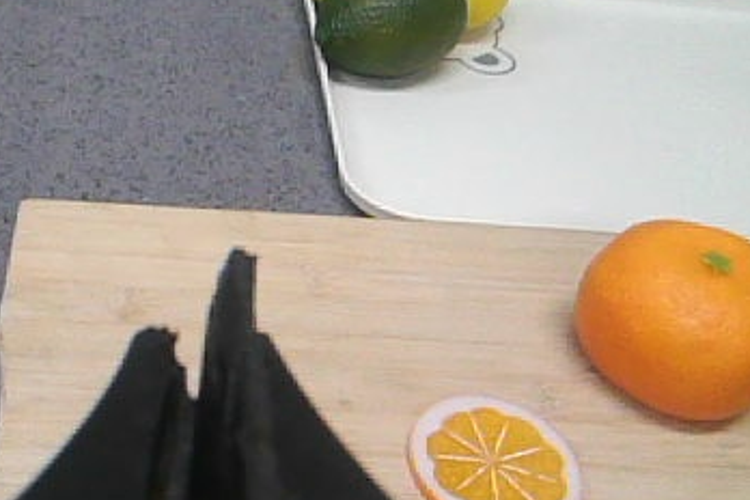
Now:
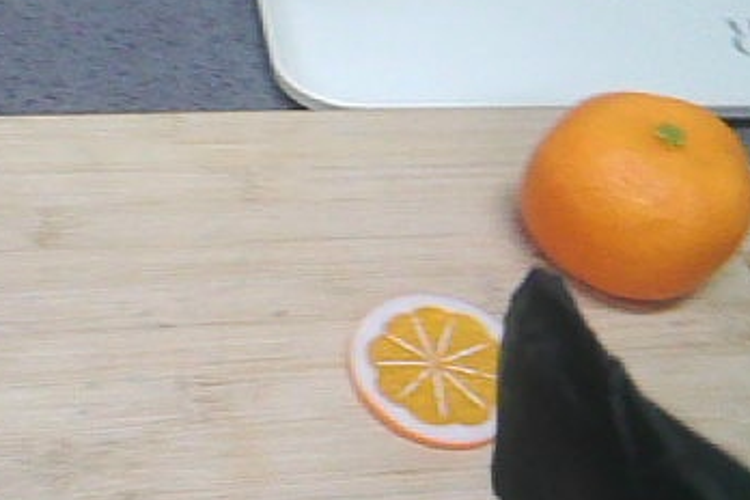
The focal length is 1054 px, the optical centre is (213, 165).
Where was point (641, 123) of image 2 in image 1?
[689, 250]
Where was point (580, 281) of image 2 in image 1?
[632, 396]
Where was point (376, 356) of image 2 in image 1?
[434, 450]
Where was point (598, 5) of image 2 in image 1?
[648, 140]
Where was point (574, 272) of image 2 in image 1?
[625, 387]
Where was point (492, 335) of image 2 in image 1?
[546, 439]
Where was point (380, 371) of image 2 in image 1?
[438, 464]
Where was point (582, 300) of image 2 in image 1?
[634, 416]
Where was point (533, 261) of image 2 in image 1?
[586, 375]
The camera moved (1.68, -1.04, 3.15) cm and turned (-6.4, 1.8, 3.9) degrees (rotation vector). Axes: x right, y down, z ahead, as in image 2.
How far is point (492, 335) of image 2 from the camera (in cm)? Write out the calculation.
Match in image 1: (546, 439)
Lens distortion: small
Without the rotation = (546, 439) rotated by (6.4, -1.8, -3.9) degrees = (517, 293)
Shift in y = 293 - 335 = -42 px
Pixels from centre = 293 - 165 = 128 px
Depth = (focal length · move down - pixels from centre · move ahead) / shift = (1054 · (-1.04) - 128 · 3.15) / (-42) = (-1096.16 - 403.2) / (-42) = -1499.36 / (-42) = 35.7 cm
